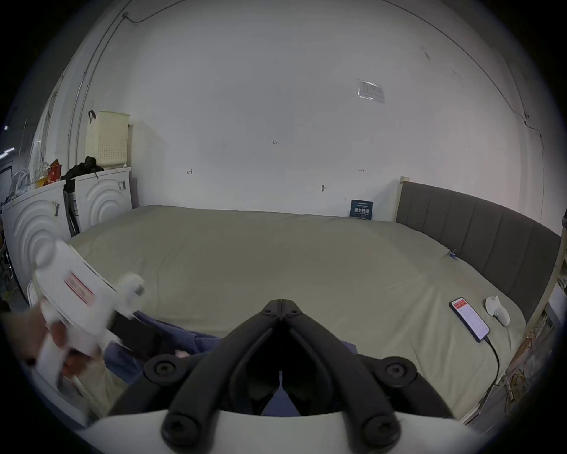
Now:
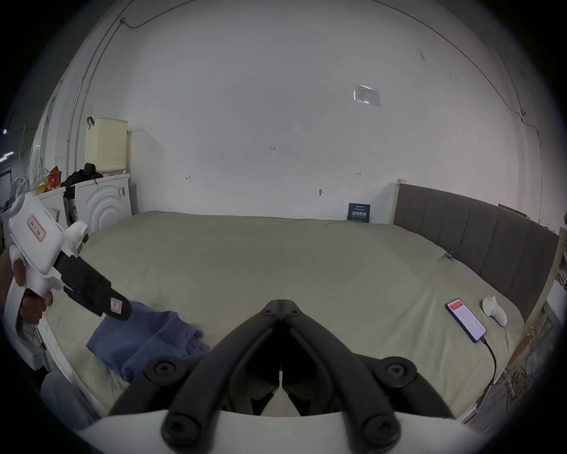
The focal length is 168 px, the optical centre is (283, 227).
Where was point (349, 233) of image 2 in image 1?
[352, 230]
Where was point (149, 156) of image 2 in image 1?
[150, 150]
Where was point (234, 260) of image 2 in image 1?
[235, 254]
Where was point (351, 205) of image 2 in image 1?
[353, 201]
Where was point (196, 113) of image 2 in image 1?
[199, 106]
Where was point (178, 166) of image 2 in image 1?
[179, 160]
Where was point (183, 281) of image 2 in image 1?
[182, 274]
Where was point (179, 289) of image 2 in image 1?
[177, 282]
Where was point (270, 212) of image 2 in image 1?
[272, 207]
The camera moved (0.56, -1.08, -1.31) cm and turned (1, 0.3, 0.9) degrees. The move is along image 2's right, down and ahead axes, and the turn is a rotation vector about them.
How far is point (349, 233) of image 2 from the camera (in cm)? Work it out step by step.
In image 1: (352, 230)
Lens distortion: small
Corrected for the turn = (352, 230) rotated by (-1, -0.3, -0.9) degrees = (351, 232)
Parallax in x = 351 - 349 = 2 px, too small to triangulate
Depth ≈ 84.1 cm
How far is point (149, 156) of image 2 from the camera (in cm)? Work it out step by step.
In image 1: (150, 150)
Lens distortion: too large to triangulate
Depth ≈ 103.7 cm
